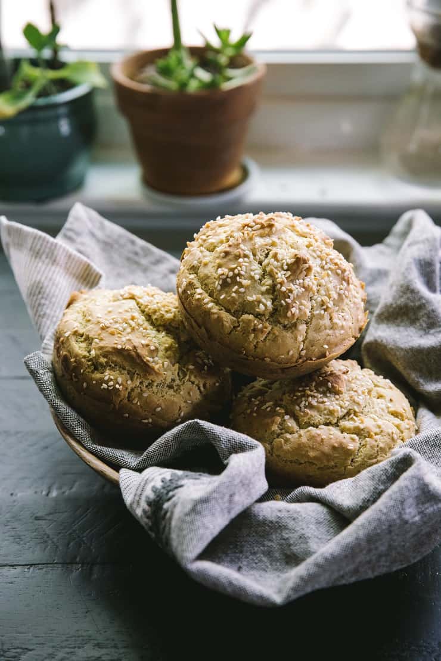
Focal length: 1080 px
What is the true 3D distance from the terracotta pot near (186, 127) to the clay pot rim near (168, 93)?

0.034 m

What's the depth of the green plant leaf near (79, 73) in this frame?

0.889 m

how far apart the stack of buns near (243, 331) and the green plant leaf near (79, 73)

0.362 m

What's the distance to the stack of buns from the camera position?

0.627 m

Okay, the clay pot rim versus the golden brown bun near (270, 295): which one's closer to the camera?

the golden brown bun

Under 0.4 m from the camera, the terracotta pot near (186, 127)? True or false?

false

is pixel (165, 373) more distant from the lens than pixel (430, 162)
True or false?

false

